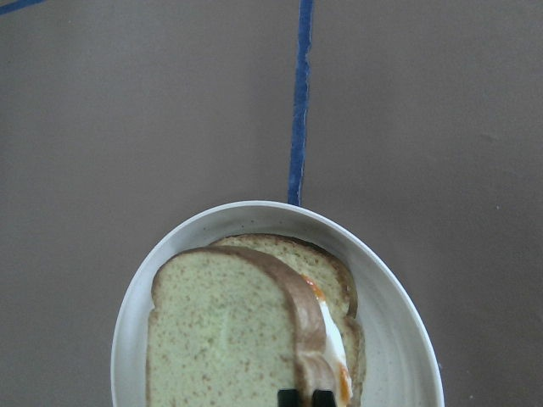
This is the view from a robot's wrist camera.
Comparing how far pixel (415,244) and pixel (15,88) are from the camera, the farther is pixel (15,88).
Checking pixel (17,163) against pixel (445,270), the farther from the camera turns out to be pixel (17,163).
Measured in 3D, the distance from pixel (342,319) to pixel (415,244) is 0.058 m.
